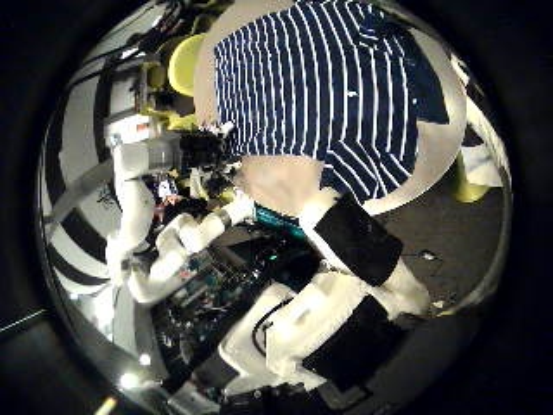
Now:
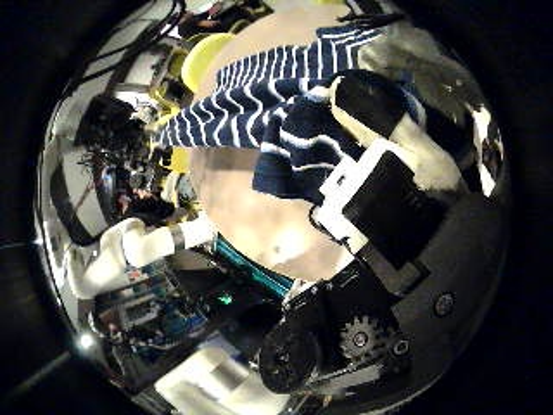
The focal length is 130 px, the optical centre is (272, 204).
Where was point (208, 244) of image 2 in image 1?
[249, 218]
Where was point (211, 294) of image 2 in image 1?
[260, 256]
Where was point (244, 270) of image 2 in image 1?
[285, 229]
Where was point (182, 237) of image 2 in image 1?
[227, 217]
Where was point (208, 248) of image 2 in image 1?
[249, 221]
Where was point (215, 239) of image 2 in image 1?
[254, 212]
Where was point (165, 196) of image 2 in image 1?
[194, 194]
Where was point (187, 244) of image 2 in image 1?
[233, 221]
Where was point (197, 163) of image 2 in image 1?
hidden
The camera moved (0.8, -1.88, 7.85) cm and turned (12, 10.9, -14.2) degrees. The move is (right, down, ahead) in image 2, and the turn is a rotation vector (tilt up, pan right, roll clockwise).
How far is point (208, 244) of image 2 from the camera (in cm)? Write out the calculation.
Same point in image 1: (249, 218)
Lens distortion: too large to triangulate
Depth ≈ 51.0 cm
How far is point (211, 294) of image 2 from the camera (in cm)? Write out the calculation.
Same point in image 1: (260, 256)
Lens distortion: too large to triangulate
Depth ≈ 29.9 cm
